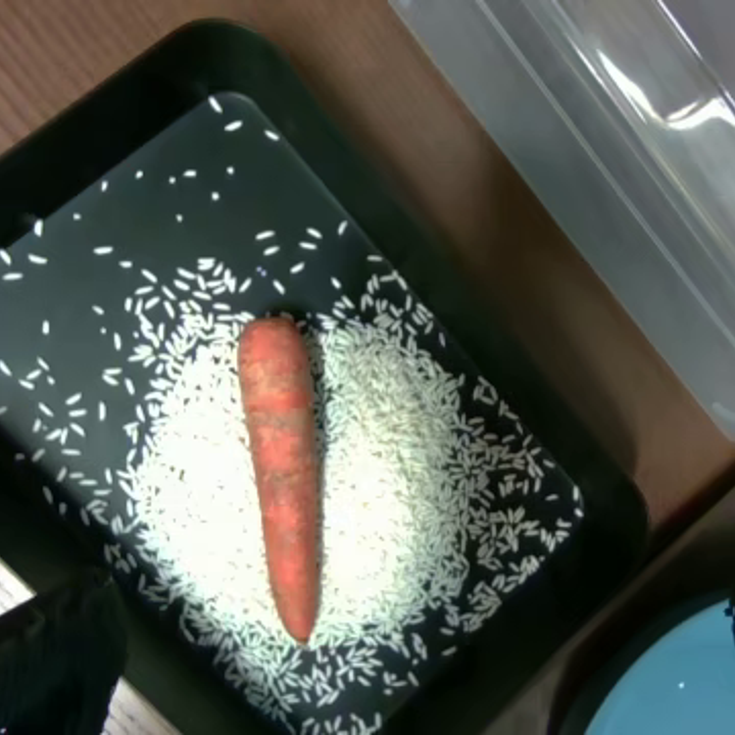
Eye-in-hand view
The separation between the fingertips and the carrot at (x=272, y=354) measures 172 mm.
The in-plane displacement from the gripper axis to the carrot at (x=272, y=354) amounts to 58 mm to the left and 34 mm down.
